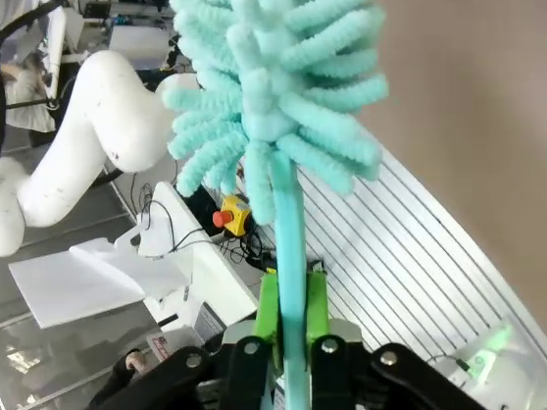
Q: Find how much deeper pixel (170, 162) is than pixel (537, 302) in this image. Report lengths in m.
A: The difference in camera distance, pixel (170, 162) minus pixel (537, 302), is 2.18 m.
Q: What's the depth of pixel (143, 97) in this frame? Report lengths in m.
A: The range from the camera to pixel (143, 97) is 0.54 m.
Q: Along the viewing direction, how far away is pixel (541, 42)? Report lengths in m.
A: Pixel (541, 42) appears at a camera distance of 0.30 m.
